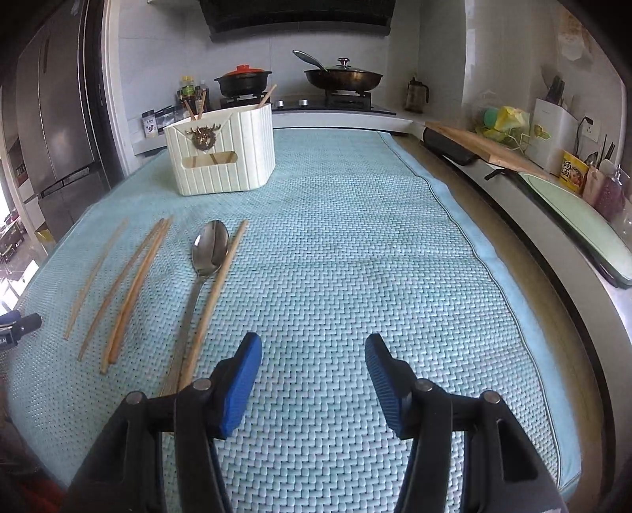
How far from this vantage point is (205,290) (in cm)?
20.7

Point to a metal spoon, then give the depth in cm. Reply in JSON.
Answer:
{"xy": [205, 252], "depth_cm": 22.6}

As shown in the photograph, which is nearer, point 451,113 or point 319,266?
point 319,266

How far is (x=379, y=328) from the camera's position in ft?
0.58

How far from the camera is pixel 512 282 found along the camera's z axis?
204 millimetres

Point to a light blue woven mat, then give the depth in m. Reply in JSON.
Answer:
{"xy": [355, 256], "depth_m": 0.239}

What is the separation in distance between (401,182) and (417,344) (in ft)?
0.94

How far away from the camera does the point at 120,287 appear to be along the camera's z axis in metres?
0.21

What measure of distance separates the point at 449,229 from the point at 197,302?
0.30 metres

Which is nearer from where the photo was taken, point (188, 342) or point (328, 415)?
point (328, 415)

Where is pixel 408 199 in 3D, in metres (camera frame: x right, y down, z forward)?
(0.143, -0.110, 0.331)

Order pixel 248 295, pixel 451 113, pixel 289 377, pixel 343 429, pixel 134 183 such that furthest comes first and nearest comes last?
pixel 451 113 > pixel 134 183 > pixel 248 295 > pixel 289 377 > pixel 343 429

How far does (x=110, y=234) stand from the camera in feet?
0.96

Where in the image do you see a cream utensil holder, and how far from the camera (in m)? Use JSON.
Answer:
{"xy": [221, 152], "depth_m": 0.305}

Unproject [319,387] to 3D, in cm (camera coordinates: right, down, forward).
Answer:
(0.4, 7.4, 14.5)

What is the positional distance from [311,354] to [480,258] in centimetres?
22.2

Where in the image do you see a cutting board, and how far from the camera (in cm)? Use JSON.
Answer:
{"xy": [474, 144], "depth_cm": 36.0}

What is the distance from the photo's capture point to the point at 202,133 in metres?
0.28

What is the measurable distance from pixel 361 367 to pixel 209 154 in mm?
339

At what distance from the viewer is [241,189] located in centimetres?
34.7

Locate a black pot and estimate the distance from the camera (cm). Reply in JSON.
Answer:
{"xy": [242, 80], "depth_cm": 71.5}

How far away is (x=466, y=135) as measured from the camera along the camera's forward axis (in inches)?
17.27

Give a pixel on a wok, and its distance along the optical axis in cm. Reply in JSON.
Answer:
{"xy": [344, 76], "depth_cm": 67.1}
